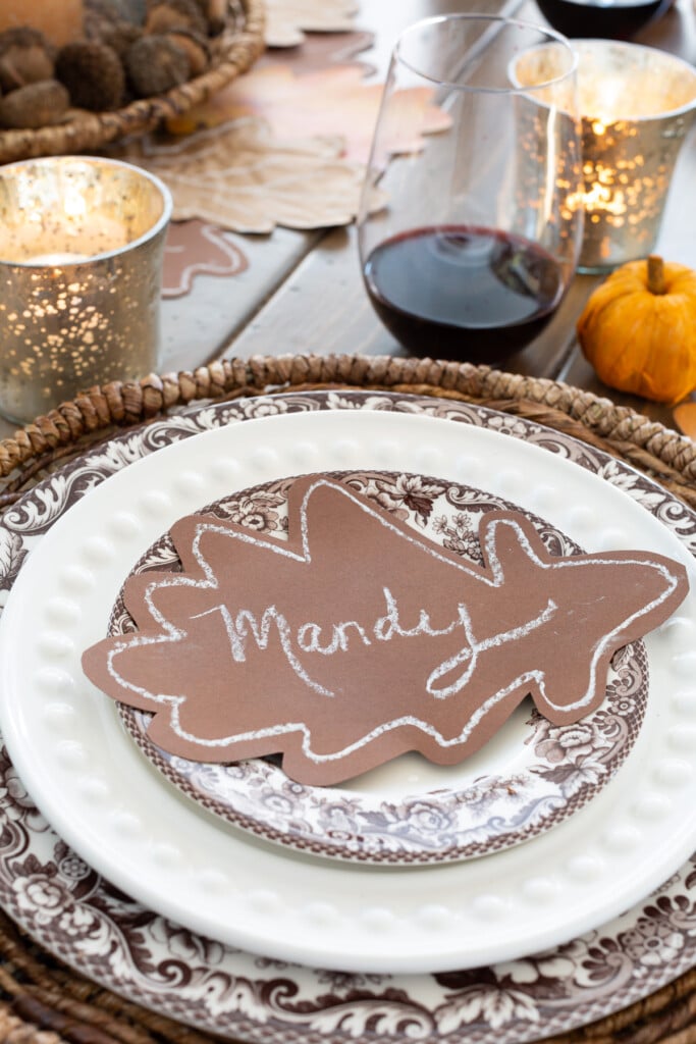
Q1. which one closer to camera, the brown paper oak leaf place card or the acorn seen at [91, 75]? Answer in a sentence.
A1. Of the two, the brown paper oak leaf place card and the acorn seen at [91, 75], the one nearest the camera is the brown paper oak leaf place card.

Q2. distance camera point [495, 816]
Answer in a sentence.
A2. Point [495, 816] appears at a camera distance of 484 mm.

Q3. Depth-wise, which is further back, point [502, 687] or point [282, 131]? Answer in a sentence.
A3. Of point [502, 687] and point [282, 131], the one sitting further away is point [282, 131].

Q4. How far is point [680, 787] from me, looking through this camera? Answer in a sentence.
A4. From the viewpoint of this photo, point [680, 787] is 496 mm away.

